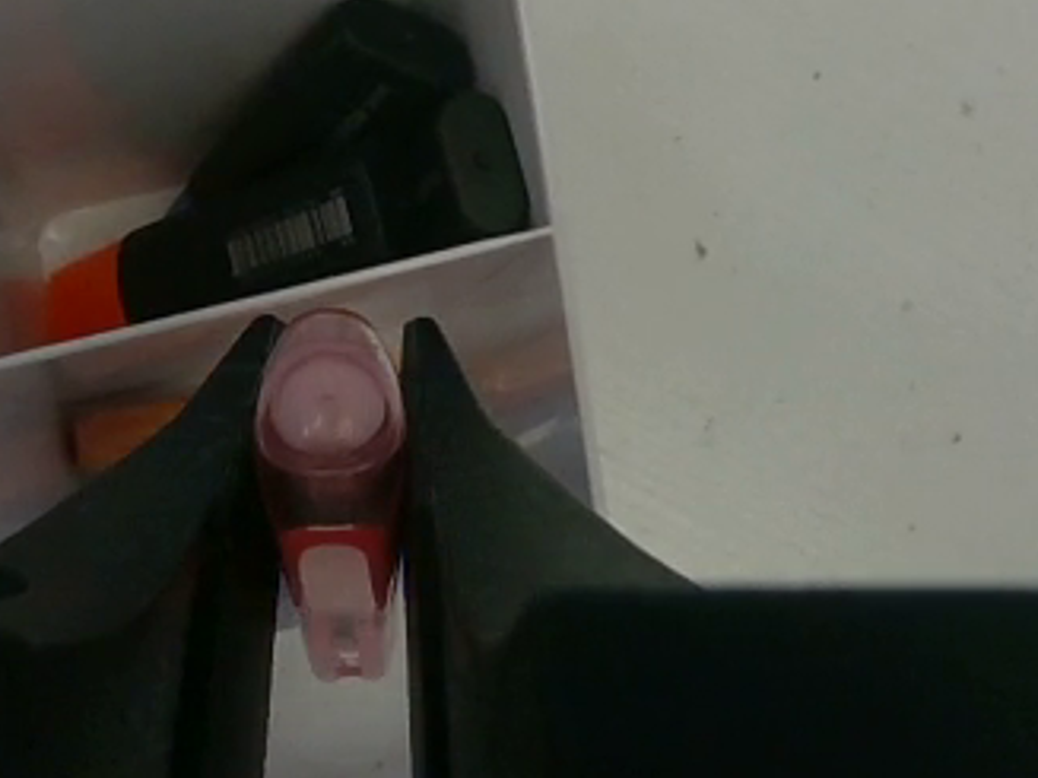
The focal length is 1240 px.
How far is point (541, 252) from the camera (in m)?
0.188
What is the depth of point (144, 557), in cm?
8.3
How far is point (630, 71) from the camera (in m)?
0.313
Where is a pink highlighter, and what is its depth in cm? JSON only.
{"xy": [331, 408], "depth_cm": 11.3}
